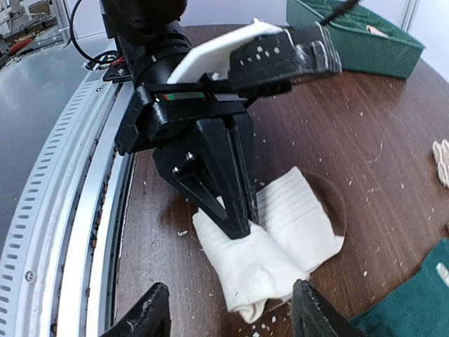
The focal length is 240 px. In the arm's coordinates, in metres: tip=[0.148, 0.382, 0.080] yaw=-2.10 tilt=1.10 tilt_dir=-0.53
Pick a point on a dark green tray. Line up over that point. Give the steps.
Dark green tray: at (365, 52)
Spot straight below the gripper: (231, 304)
Gap right in the image ≈ 0.241 m
Gap up in the image ≈ 0.346 m
Image right, in the arm's axes = (cos(yaw), sin(yaw)) = (cos(-2.10), sin(-2.10)) = (-0.505, -0.863)
Image up, in the arm's axes = (-sin(yaw), cos(yaw)) = (0.863, -0.505)
Move = gap right × image right + gap up × image up = 0.241 × (-0.505, -0.863) + 0.346 × (0.863, -0.505) = (0.177, -0.383) m
Target = tip + move = (0.148, 0.382) + (0.177, -0.383) = (0.325, -0.001) m
Length of the move = √(0.177² + (-0.383)²) = 0.422 m
Lined up already (within 0.02 m)? 0.422 ≥ 0.02, so no
